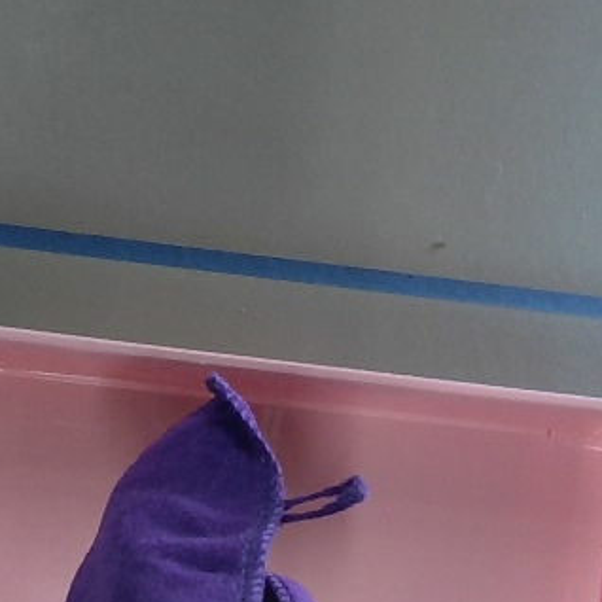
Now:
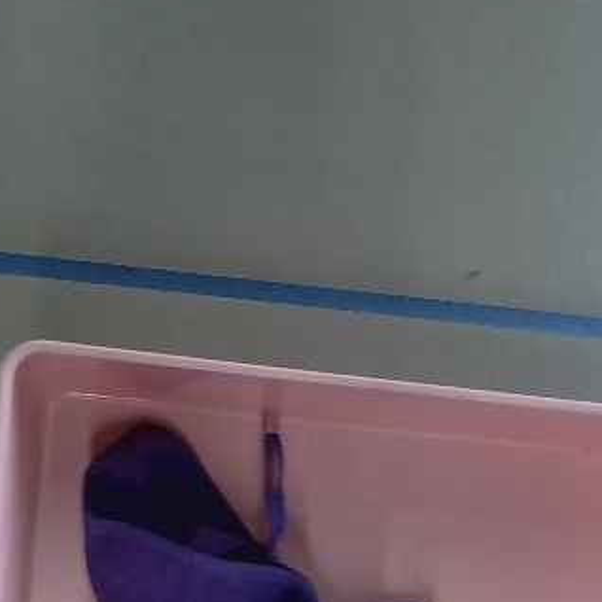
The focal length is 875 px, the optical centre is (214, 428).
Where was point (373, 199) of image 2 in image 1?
[332, 162]
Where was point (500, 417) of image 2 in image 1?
[457, 405]
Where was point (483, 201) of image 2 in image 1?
[449, 166]
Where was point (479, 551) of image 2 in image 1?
[434, 538]
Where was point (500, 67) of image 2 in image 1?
[472, 19]
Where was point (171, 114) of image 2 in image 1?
[114, 64]
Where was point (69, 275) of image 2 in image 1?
[1, 240]
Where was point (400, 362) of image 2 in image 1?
[356, 338]
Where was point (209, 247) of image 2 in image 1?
[154, 211]
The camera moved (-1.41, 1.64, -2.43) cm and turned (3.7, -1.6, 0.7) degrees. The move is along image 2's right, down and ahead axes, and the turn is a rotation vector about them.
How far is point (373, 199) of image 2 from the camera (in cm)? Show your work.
Match in image 1: (332, 162)
Lens distortion: small
Without the rotation = (332, 162) rotated by (-3.7, 1.6, -0.7) degrees = (352, 220)
Shift in x = 352 − 373 = -21 px
Pixels from centre = 352 − 214 = 138 px
Depth = (focal length × move right − pixels from centre × move ahead) ÷ shift = (875 × (-1.41) − 138 × (-2.43)) ÷ (-21) = (-1233.75 − (-335.34)) ÷ (-21) = -898.41 ÷ (-21) = 42.8 cm
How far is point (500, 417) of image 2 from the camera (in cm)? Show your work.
Match in image 1: (457, 405)
Lens distortion: small
Without the rotation = (457, 405) rotated by (-3.7, 1.6, -0.7) degrees = (484, 458)
Shift in y = 458 − 417 = 41 px
Pixels from centre = 458 − 428 = 30 px
Depth = (focal length × move down − pixels from centre × move ahead) ÷ shift = (875 × 1.64 − 30 × (-2.43)) ÷ 41 = (1435 − (-72.9)) ÷ 41 = 1507.9 ÷ 41 = 36.8 cm
